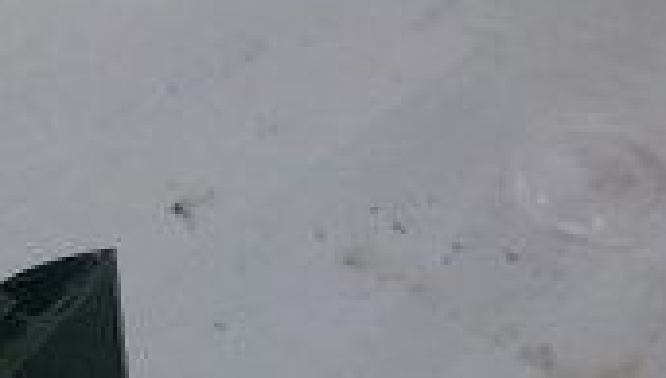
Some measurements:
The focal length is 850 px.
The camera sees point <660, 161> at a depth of 0.241 m.
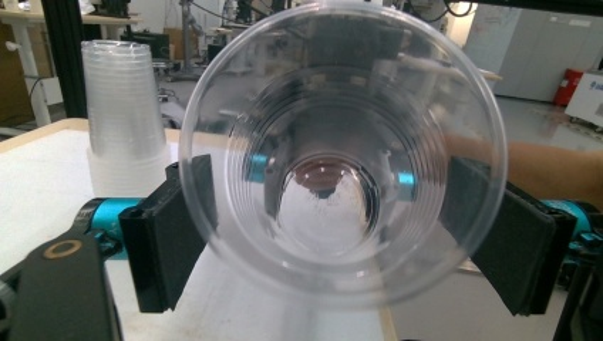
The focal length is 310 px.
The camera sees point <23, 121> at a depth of 2.069 m.
